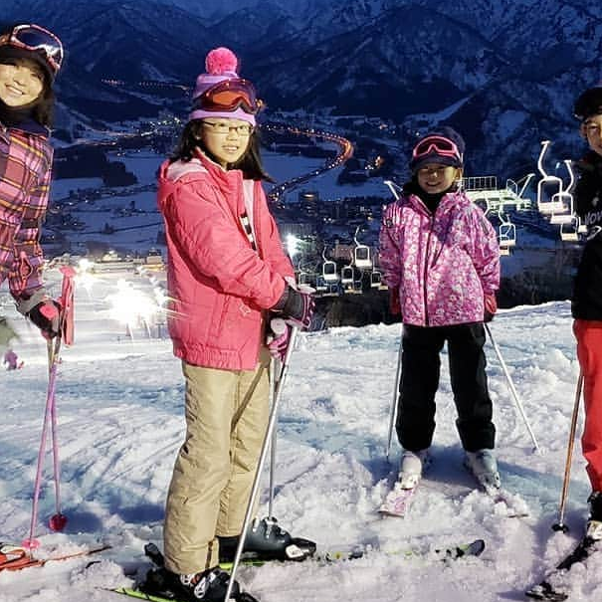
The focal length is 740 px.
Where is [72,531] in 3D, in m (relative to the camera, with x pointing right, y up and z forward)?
(-1.22, -1.22, 3.95)

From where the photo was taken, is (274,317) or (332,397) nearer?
(274,317)

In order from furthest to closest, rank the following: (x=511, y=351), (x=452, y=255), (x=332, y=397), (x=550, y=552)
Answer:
(x=511, y=351) > (x=332, y=397) > (x=452, y=255) > (x=550, y=552)

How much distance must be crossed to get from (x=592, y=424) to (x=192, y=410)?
73.2 inches

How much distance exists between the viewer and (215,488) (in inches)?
116

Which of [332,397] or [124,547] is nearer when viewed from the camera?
[124,547]

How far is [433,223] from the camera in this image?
4130 millimetres

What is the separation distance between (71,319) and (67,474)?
6.10 ft

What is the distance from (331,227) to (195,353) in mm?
74844

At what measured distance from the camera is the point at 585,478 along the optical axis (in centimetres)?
439

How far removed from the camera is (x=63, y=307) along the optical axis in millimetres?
3401

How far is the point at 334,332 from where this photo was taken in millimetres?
11131

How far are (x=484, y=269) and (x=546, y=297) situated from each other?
34.4 metres

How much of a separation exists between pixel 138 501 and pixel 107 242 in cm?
7672

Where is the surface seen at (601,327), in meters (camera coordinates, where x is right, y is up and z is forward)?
(1.36, -0.12, 3.43)

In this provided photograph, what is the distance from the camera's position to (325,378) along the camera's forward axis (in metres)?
7.35

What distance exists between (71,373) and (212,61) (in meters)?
6.76

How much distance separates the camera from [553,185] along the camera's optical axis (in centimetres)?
1848

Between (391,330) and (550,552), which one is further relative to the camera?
(391,330)

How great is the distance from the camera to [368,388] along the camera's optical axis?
6784mm

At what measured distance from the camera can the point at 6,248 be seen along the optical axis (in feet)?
9.05

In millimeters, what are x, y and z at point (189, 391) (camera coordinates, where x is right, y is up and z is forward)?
(-444, -355, 2932)

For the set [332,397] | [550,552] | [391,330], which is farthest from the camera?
[391,330]
